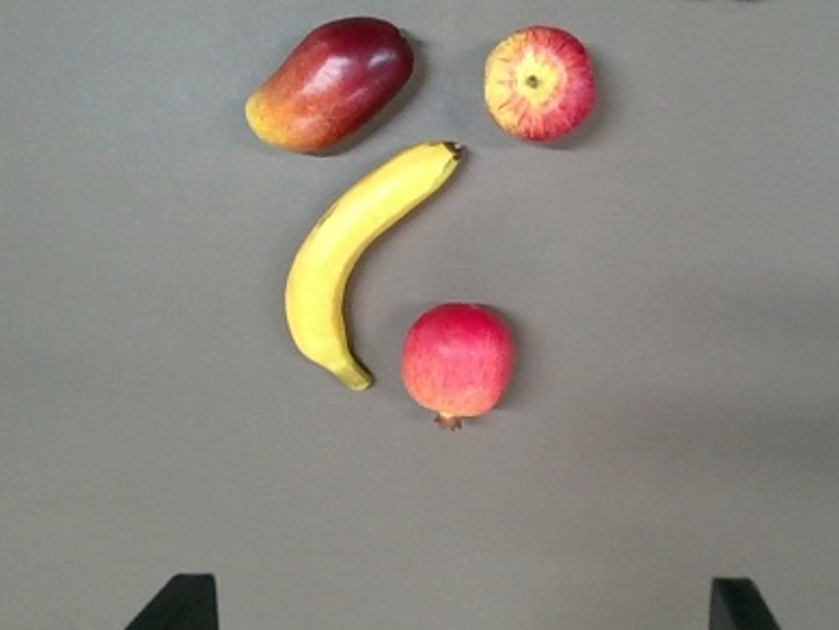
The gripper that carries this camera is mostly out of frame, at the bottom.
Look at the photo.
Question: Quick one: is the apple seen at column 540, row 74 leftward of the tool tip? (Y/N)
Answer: N

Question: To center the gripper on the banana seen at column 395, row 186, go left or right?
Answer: left

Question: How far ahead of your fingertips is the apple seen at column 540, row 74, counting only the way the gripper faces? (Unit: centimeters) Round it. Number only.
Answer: 38

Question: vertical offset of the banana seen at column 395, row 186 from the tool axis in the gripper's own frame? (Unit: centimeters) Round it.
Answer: up 11

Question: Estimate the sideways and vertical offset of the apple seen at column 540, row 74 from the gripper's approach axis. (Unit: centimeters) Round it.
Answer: right 2 and up 17

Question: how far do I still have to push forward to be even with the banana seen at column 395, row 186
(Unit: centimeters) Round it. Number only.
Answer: 42

